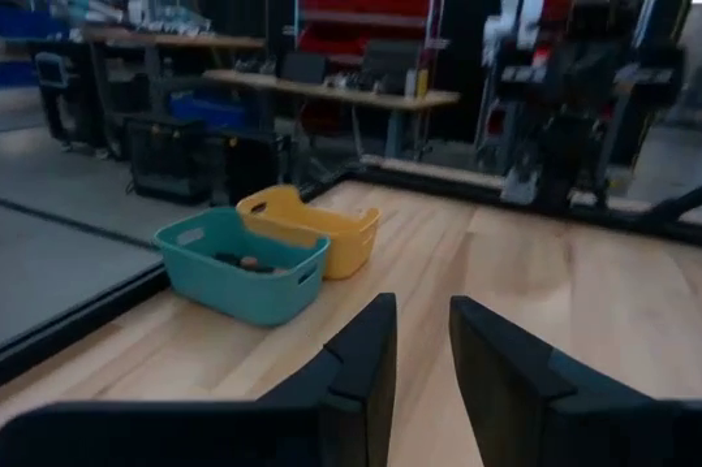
### how far ahead of the gripper tips is the teal bin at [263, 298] along its axis
about 22.6 cm

### How far do the fingertips need to slide left or right to match up with the teal bin?
left: 11.3 cm

